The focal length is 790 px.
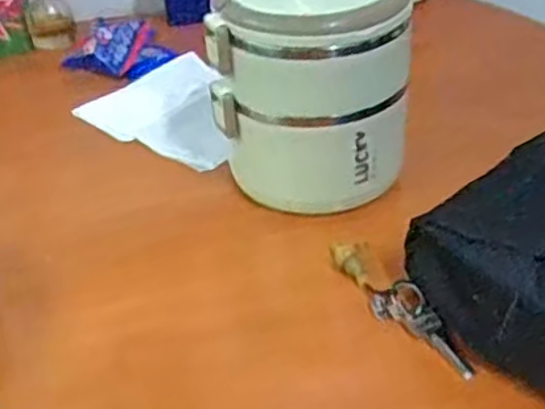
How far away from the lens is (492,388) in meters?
0.47

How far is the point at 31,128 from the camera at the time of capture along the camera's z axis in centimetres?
77.3

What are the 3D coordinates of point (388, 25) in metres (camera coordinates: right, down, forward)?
(0.083, -0.128, 0.564)

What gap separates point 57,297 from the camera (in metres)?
0.58

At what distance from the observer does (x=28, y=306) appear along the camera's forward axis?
0.57m

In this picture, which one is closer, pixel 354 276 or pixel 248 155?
pixel 354 276

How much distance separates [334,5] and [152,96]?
0.870 feet

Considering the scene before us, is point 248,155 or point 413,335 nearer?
point 413,335

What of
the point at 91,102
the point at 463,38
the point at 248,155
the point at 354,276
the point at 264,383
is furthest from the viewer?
the point at 463,38

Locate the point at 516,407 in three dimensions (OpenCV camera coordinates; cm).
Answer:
(14.1, 11.7, 45.7)

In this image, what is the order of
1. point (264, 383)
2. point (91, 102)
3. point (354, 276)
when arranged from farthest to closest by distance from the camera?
point (91, 102)
point (354, 276)
point (264, 383)

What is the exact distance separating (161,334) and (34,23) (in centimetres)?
48.6

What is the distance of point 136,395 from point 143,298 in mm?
97

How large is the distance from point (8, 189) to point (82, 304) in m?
0.17

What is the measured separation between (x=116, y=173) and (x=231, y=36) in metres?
0.20

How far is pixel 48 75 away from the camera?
2.764 feet

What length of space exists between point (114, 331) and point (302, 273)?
0.14m

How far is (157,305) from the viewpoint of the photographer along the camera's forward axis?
0.57 meters

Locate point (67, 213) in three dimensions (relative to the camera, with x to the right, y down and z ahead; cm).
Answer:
(-17.1, 0.7, 66.5)

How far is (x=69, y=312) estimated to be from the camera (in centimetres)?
57.0

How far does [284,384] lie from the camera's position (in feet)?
1.63

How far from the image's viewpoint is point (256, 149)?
2.032 ft

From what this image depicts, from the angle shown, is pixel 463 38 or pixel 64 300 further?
pixel 463 38
